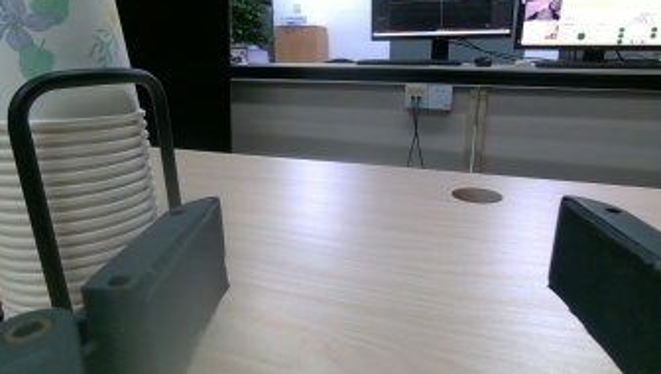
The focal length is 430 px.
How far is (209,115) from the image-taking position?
1.458 metres

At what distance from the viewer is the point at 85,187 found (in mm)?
182

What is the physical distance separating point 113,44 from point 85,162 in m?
0.053

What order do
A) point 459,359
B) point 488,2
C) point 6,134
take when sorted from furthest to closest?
point 488,2 → point 459,359 → point 6,134

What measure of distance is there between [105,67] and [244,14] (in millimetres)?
2374

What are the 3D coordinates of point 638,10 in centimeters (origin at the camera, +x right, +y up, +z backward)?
(106.0, 60.7, -141.6)

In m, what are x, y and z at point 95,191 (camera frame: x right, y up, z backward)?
(-0.099, -0.002, -0.185)

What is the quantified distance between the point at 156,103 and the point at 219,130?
1.327m

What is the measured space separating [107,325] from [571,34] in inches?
72.29

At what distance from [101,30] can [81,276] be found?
10.5 cm

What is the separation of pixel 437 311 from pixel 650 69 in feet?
4.906

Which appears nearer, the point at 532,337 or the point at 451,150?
the point at 532,337

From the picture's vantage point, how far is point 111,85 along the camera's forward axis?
7.32 inches

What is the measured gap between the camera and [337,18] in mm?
4021

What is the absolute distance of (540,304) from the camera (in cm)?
23.3

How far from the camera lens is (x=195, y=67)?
1398mm

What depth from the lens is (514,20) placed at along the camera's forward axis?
1.653 m

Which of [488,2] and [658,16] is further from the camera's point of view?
[488,2]

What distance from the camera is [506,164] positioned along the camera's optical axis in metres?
1.501

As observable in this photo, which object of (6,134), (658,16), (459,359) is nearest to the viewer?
(6,134)

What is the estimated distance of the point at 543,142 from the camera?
1.436 metres

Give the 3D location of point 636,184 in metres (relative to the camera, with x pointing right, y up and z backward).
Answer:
(1.017, 0.010, -1.363)

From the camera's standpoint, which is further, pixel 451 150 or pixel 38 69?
pixel 451 150
